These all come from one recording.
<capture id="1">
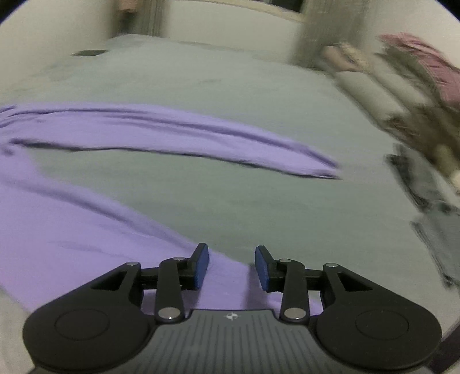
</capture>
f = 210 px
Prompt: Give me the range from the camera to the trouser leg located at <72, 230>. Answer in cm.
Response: 14.6

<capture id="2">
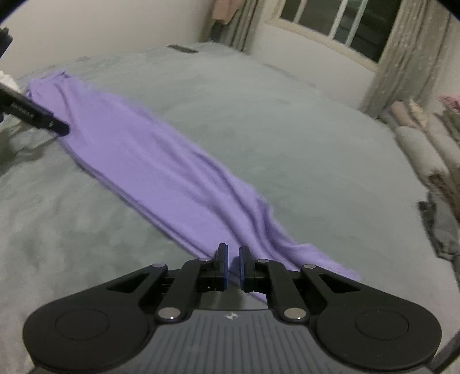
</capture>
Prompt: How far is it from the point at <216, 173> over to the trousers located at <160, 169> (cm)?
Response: 6.0

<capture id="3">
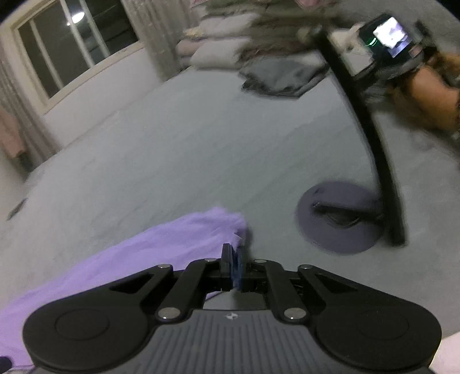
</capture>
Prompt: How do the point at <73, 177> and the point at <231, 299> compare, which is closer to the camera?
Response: point at <231, 299>

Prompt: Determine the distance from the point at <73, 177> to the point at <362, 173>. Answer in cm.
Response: 71.8

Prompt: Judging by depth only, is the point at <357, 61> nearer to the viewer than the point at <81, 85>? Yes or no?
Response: Yes.

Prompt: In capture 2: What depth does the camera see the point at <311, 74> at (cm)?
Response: 200.2

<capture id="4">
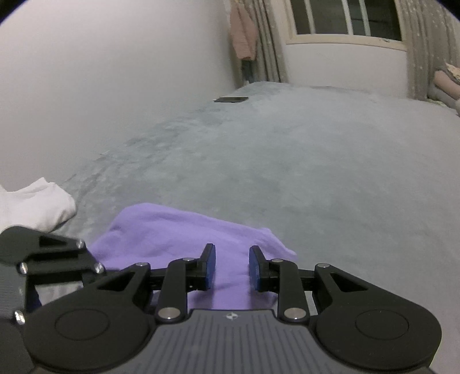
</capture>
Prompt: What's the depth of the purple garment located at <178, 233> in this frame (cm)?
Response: 17.3

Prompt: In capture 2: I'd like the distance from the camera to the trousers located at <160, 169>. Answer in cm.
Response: 21.2

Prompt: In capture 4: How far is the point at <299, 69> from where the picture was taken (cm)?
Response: 203.1

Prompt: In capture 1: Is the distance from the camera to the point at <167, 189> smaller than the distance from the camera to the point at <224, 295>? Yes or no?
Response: No.

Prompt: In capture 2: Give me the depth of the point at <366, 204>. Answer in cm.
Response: 30.2

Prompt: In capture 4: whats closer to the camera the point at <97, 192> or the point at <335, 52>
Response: point at <97, 192>

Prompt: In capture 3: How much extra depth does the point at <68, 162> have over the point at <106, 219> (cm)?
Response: 44.6

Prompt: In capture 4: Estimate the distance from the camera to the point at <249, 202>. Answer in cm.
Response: 28.8

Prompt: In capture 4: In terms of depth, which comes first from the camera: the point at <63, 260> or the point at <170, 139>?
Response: point at <63, 260>

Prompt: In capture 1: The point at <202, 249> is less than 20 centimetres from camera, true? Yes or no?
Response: Yes.

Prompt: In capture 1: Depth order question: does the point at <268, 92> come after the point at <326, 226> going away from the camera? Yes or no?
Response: Yes.

